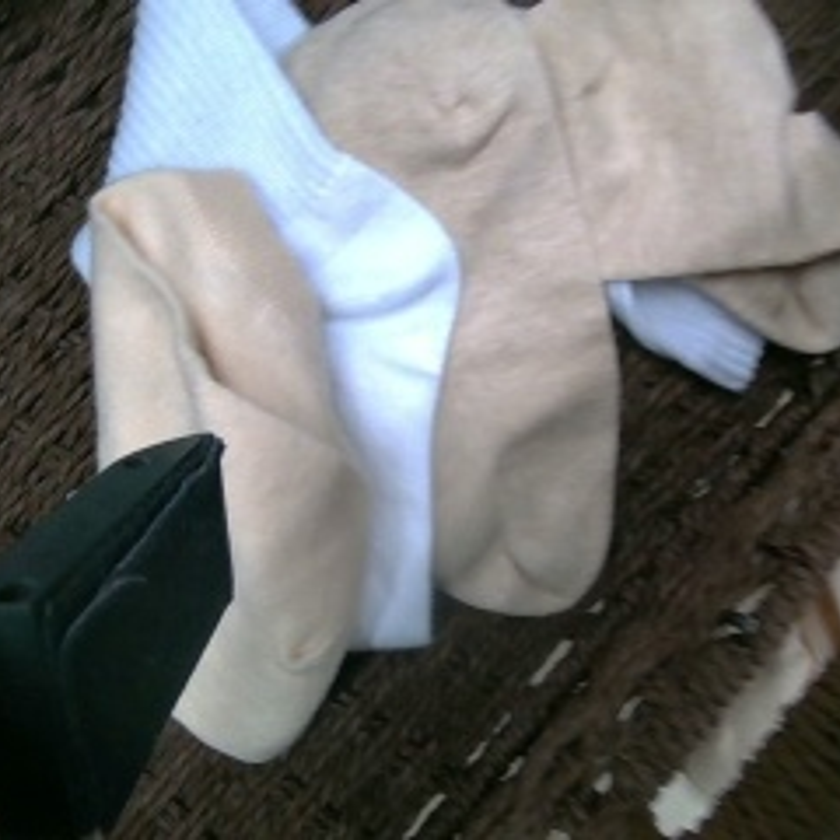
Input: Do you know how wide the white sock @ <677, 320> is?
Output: 1.9 cm
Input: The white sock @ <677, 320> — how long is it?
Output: 4.6 cm
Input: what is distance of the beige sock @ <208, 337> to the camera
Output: 16.2 cm
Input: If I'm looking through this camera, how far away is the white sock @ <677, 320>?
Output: 20.8 cm
